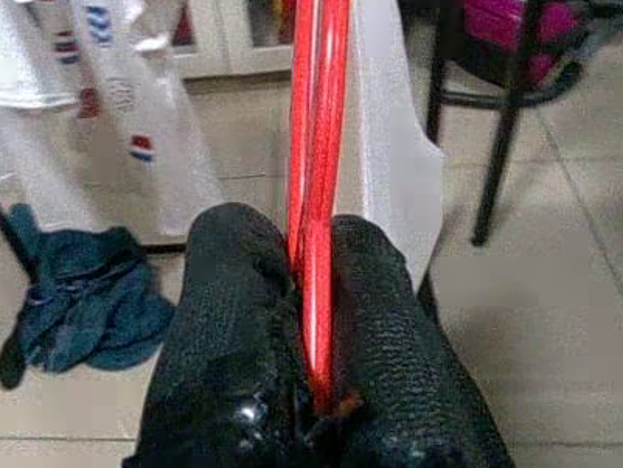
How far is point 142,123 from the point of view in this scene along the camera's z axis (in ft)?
2.360

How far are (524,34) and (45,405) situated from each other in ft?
2.802

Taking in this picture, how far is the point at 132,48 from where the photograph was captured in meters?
0.605

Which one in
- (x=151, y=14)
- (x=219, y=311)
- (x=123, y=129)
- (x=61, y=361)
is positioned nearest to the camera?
(x=219, y=311)

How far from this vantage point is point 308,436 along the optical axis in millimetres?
63

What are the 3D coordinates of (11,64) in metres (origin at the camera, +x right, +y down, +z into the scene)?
(-0.298, -0.168, 0.586)

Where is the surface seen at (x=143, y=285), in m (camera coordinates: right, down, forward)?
(-0.276, 0.084, 1.024)

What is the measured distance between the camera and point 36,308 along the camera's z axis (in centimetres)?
100.6

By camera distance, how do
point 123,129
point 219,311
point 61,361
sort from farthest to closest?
point 61,361 → point 123,129 → point 219,311

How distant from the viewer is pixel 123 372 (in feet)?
3.174

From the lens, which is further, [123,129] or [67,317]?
[67,317]

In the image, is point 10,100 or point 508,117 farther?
point 508,117

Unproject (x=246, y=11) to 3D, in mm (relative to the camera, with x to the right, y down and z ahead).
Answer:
(-138, -472, 1298)

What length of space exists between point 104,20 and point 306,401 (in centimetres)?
65.1

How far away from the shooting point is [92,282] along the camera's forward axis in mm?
1032

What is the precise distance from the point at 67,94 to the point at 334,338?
0.663 meters

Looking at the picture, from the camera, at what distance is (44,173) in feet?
2.433

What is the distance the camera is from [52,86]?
63.2cm

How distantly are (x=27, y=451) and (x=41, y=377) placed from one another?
11.7 cm

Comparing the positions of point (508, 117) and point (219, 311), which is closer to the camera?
point (219, 311)

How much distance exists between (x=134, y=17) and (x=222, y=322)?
1.870ft

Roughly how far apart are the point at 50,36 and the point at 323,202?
72.0 cm

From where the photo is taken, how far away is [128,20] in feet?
1.882
